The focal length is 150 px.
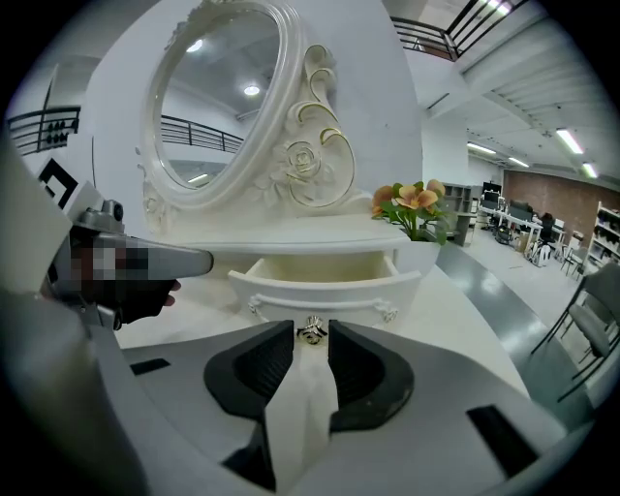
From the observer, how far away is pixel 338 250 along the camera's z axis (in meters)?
0.135

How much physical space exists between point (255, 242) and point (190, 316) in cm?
16.7

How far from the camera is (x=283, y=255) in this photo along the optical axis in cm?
16.9

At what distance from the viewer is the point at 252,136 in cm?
20.5

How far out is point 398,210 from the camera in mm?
173

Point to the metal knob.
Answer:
(311, 331)

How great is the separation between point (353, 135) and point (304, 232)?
0.695 feet

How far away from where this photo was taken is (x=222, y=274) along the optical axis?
0.901 ft

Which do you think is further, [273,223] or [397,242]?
[273,223]

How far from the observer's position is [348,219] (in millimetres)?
220

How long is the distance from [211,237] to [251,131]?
194 millimetres

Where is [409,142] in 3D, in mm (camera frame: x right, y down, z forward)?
(185, -200, 211)

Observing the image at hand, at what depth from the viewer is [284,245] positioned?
0.479 feet

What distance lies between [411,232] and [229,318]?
11.04 inches

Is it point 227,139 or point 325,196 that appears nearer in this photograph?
point 325,196

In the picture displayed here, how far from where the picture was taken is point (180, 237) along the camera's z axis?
0.252m

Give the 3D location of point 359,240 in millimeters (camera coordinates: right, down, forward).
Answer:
(46, -7, 134)

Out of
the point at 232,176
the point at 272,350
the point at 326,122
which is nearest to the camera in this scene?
the point at 272,350
